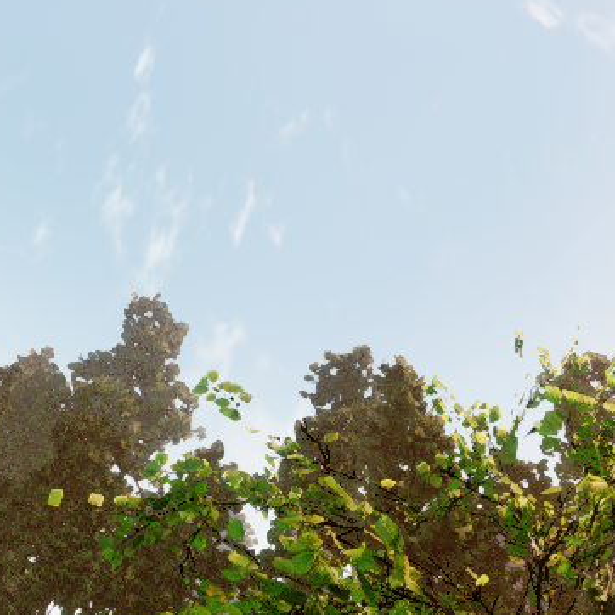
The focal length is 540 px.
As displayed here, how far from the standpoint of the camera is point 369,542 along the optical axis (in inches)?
1450

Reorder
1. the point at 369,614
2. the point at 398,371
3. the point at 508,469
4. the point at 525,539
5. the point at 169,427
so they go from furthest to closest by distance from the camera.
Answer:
the point at 169,427 > the point at 398,371 > the point at 508,469 > the point at 369,614 > the point at 525,539

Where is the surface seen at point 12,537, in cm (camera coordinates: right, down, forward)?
(-2232, 1775, 3737)

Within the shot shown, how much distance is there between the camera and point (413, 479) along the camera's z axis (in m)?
38.2

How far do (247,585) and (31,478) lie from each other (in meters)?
17.9

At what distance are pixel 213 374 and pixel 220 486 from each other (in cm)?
4334

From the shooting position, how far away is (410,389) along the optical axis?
149 feet

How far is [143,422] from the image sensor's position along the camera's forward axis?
6607 cm

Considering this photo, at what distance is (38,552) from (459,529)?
3010 cm

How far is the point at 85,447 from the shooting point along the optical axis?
39.6m

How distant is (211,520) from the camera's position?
6.13 meters

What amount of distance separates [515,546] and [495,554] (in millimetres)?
33216

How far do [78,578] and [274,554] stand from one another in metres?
14.3

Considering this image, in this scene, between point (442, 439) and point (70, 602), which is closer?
point (70, 602)

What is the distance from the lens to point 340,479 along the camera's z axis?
43361 millimetres

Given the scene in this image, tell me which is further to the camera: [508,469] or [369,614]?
[508,469]

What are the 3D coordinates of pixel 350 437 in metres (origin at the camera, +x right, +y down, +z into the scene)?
(3.46, 11.60, 47.35)

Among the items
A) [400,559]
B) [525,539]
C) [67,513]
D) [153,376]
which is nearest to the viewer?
[400,559]

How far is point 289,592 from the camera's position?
6147mm

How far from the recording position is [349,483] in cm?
4917

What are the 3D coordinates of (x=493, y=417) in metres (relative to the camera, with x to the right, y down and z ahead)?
(3.59, 2.28, 11.38)

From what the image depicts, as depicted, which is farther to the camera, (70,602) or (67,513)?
(67,513)

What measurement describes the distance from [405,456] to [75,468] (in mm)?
24316
